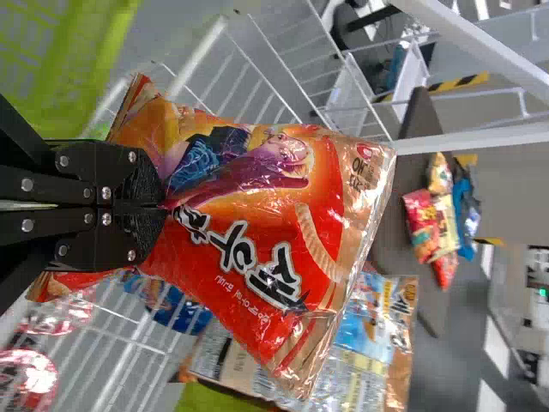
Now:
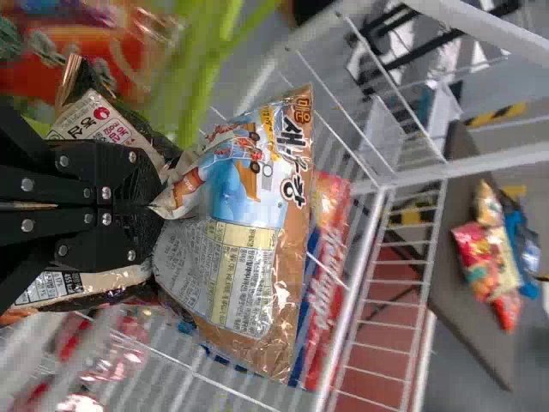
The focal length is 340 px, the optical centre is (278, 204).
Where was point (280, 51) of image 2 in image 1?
[228, 13]
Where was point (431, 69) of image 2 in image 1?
[406, 27]
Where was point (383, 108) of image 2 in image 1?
[354, 66]
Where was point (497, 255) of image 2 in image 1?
[441, 221]
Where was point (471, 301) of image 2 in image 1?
[414, 261]
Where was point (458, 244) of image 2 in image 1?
[407, 210]
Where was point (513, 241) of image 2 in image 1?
[457, 208]
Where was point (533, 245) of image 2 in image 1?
[475, 212]
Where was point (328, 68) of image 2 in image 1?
[301, 17]
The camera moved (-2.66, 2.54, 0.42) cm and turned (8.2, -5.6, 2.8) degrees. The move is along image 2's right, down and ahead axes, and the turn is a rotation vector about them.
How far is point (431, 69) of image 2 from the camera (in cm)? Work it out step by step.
Match in image 1: (406, 27)
Lens distortion: small
Without the rotation = (406, 27) rotated by (-8.2, 5.6, -2.8) degrees = (428, 73)
Shift in y = 73 - 69 = 4 px, too small to triangulate
Depth ≈ 306.6 cm
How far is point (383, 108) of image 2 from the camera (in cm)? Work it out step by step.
Match in image 1: (354, 66)
Lens distortion: small
Without the rotation = (354, 66) rotated by (-8.2, 5.6, -2.8) degrees = (380, 113)
Shift in y = 113 - 108 = 5 px, too small to triangulate
Depth ≈ 224.4 cm
